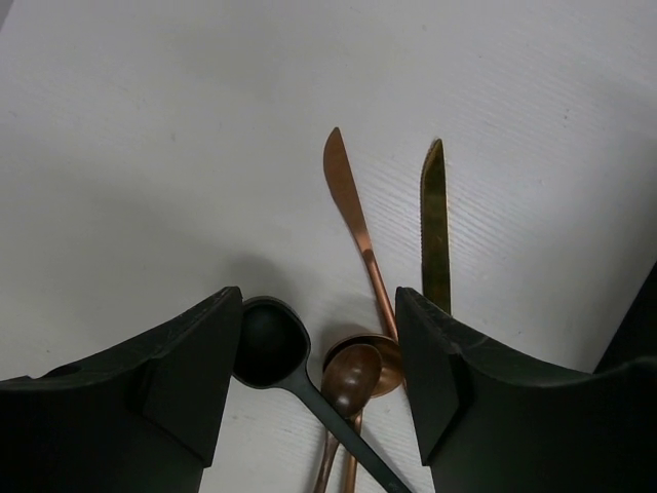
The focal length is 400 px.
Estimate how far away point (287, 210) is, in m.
0.229
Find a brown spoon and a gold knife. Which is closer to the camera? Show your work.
Brown spoon: pixel (352, 374), depth: about 21.7 cm
Gold knife: pixel (436, 288), depth: about 23.8 cm
Depths: 21.7 < 23.8
Closer: brown spoon
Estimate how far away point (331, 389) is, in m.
0.218
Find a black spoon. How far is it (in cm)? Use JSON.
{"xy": [274, 341], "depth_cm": 21.5}
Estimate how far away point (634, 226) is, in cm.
24.8
